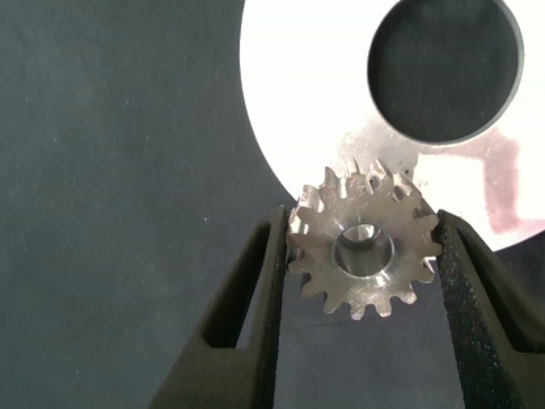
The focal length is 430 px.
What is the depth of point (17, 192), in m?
0.18
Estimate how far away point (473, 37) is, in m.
0.14
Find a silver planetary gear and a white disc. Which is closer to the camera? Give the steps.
Silver planetary gear: pixel (364, 222), depth ≈ 11.1 cm
White disc: pixel (510, 177), depth ≈ 15.3 cm
Comparison: 11.1 < 15.3
Answer: silver planetary gear
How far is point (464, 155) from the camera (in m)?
0.15
